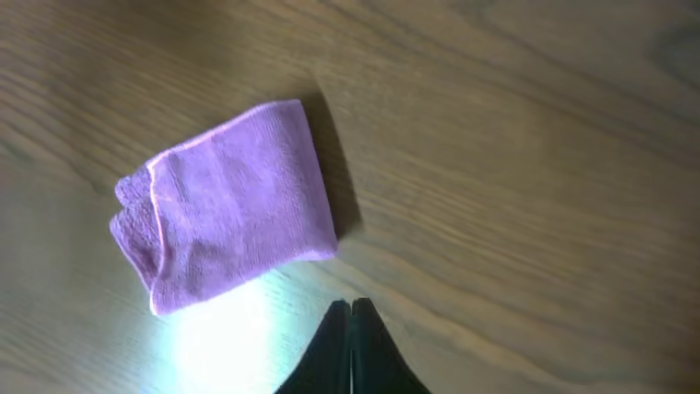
<question>the spot at pixel (95, 211) vs the spot at pixel (550, 114), which is further away
Answer in a sentence.</question>
<answer>It would be the spot at pixel (95, 211).</answer>
<question>distance from camera to the cloth @ (229, 236), in millimetres? Answer in a sentence.</question>
<answer>That's 256 mm.</answer>
<question>From where this photo was taken, how far away is the spot at pixel (200, 193), in millimetres? Answer in a sentence.</question>
<answer>It's 257 mm away.</answer>
<question>For this image, determine the depth of the spot at pixel (167, 251). [millimetres] Tell me briefly.</question>
<answer>About 262 mm from the camera.</answer>
<question>Distance from the spot at pixel (95, 211) to the cloth @ (229, 236), in millimetres? Answer in a sentence.</question>
<answer>That's roughly 145 mm.</answer>
<question>Determine whether the spot at pixel (522, 345) is located at a distance greater than 100 mm from the camera.</question>
<answer>yes</answer>
<question>Roughly how far is the spot at pixel (522, 345) from the spot at pixel (550, 114) in the actual scene, in millimetres? Tell me briefly.</question>
<answer>Somewhere around 174 mm.</answer>
<question>Depth of the spot at pixel (420, 324) from the viewer, in millimetres? Tell me briefly.</question>
<answer>Approximately 276 mm.</answer>
